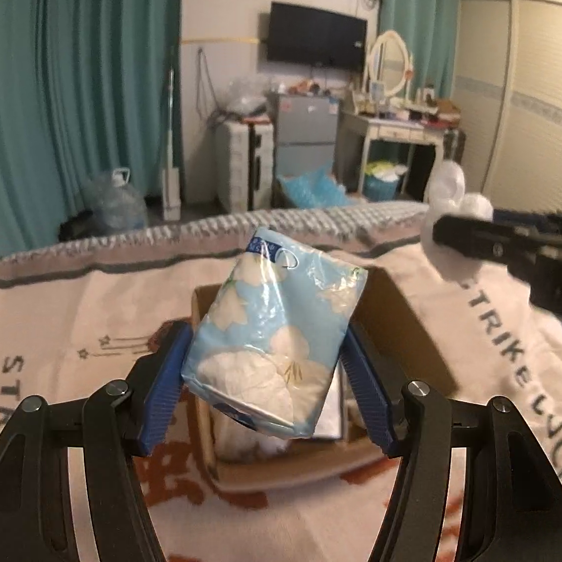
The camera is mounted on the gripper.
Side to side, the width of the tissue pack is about 0.05 m.
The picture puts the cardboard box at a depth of 0.33 m.
